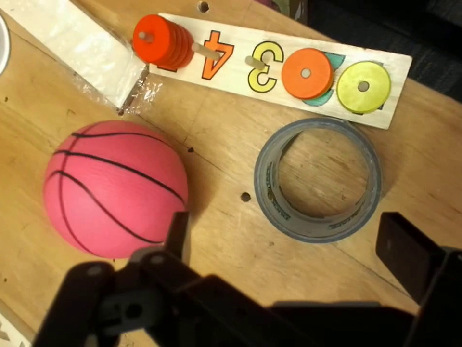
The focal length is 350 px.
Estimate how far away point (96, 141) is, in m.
0.269
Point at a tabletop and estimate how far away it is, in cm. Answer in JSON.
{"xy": [1, 145], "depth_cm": 44.7}
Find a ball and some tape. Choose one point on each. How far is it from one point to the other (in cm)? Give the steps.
Ball: pixel (116, 190), depth ≈ 25.9 cm
Tape: pixel (270, 185), depth ≈ 28.9 cm
Gap across the image ≈ 11.7 cm
Depth gap = 28.9 − 25.9 = 3.0 cm
Distance = √(gap across the image² + depth gap²) = √(11.7² + 3.0²) = 12.1 cm
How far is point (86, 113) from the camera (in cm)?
38.7
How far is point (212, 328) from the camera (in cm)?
8.4
